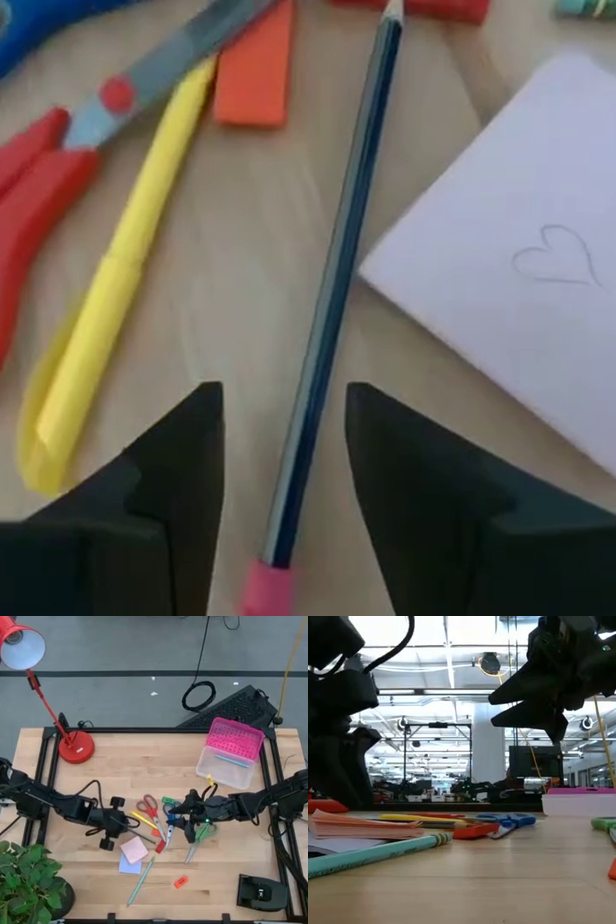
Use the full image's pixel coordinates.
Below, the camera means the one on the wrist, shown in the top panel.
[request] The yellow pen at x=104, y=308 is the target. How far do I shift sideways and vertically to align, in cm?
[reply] Move the gripper 4.5 centimetres to the left and 0.6 centimetres up.
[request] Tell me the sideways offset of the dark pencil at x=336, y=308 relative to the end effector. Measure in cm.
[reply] Roughly 1.5 centimetres to the right.
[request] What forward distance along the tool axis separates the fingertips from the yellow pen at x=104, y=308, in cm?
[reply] It's 4.1 centimetres.
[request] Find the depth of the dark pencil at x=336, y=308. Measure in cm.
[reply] Roughly 14.0 centimetres.
